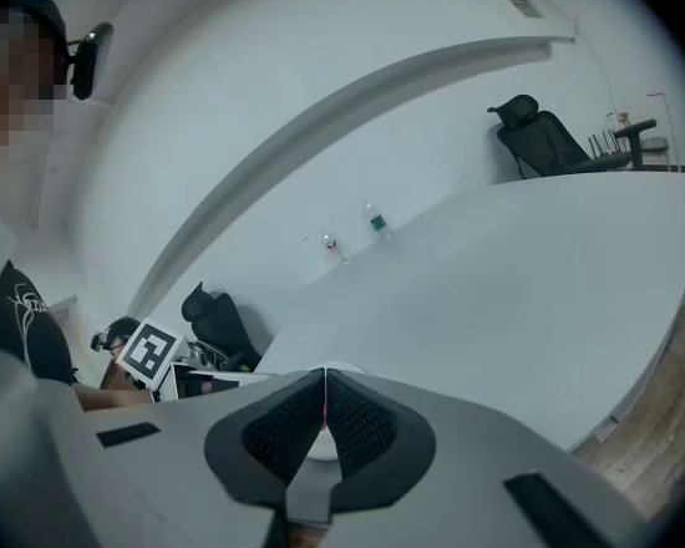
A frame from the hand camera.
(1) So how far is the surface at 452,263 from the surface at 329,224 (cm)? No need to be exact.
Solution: 73 centimeters
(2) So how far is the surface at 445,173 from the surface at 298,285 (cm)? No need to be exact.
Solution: 103 centimeters
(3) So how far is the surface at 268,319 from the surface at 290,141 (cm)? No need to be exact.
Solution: 106 centimeters
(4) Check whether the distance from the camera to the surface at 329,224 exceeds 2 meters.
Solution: no
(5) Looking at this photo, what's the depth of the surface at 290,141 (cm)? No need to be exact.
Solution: 85 centimeters
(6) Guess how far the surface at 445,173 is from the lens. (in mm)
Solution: 888 millimeters
